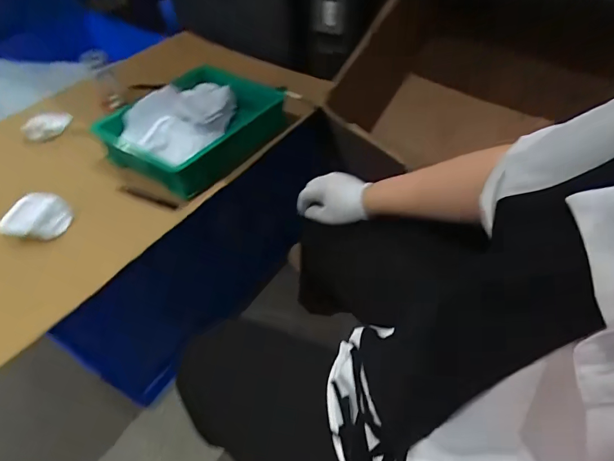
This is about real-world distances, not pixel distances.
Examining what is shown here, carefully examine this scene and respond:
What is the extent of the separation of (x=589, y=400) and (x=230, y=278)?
0.781 meters

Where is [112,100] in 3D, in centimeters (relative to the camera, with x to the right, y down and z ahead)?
(-44.7, -29.8, 93.7)

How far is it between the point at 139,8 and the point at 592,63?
1318mm

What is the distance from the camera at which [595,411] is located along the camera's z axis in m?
0.170

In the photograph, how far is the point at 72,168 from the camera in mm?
766

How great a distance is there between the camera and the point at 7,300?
632 mm

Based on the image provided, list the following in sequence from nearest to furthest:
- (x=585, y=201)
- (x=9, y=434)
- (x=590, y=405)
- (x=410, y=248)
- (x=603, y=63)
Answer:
(x=590, y=405) < (x=585, y=201) < (x=410, y=248) < (x=603, y=63) < (x=9, y=434)

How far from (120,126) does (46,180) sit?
0.523 feet

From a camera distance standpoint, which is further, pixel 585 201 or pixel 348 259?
pixel 348 259

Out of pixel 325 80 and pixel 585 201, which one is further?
pixel 325 80

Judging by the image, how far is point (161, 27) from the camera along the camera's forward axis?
1426 mm

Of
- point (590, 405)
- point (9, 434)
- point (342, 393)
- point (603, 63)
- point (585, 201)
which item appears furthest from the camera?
point (9, 434)

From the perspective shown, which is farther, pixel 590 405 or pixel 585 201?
pixel 585 201

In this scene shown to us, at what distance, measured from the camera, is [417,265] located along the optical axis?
0.567m

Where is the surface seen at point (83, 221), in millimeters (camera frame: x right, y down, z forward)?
(-394, -15, 717)

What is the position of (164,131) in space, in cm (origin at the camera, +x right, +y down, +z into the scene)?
(-25.4, -17.7, 72.8)

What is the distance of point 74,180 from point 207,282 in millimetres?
321

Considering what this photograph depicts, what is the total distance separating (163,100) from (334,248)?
0.434 m

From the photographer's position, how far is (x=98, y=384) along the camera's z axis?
0.956 meters

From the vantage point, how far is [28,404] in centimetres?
86.4

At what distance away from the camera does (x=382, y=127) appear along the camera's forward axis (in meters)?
1.150

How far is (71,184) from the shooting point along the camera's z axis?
2.407 ft

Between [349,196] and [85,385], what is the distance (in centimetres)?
78.1
